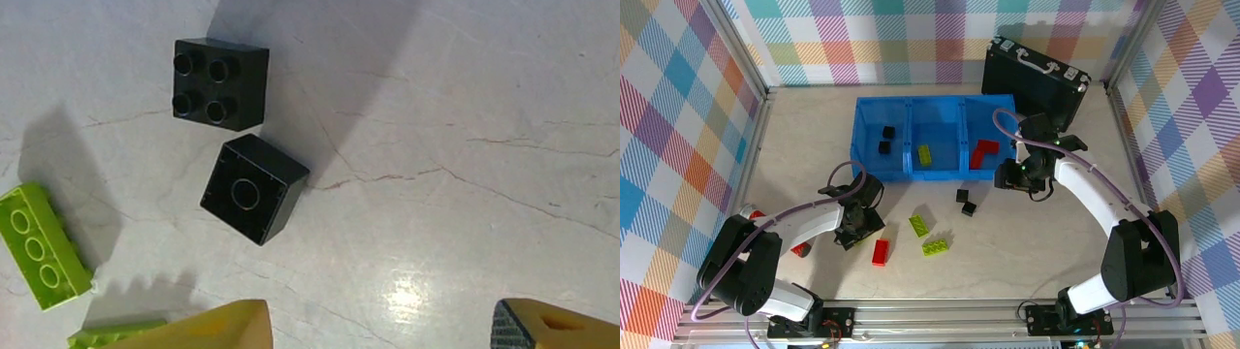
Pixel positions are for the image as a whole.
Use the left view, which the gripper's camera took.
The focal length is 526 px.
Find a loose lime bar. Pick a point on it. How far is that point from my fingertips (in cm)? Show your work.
Where the fingertips would meet: at (383, 328), depth ≈ 9.3 cm
Loose lime bar: at (40, 244), depth ≈ 26.7 cm
Ahead = object depth − fingertip depth = 26.7 − 9.3 = 17.4 cm
Right of the fingertips ≈ -17.4 cm
Down from the fingertips ≈ 2.3 cm
Total distance = √(ahead² + right² + down²) = √(17.4² + (-17.4)² + 2.3²) = 24.7 cm
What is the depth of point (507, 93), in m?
0.188
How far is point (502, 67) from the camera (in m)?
0.186
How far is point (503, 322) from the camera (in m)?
0.086
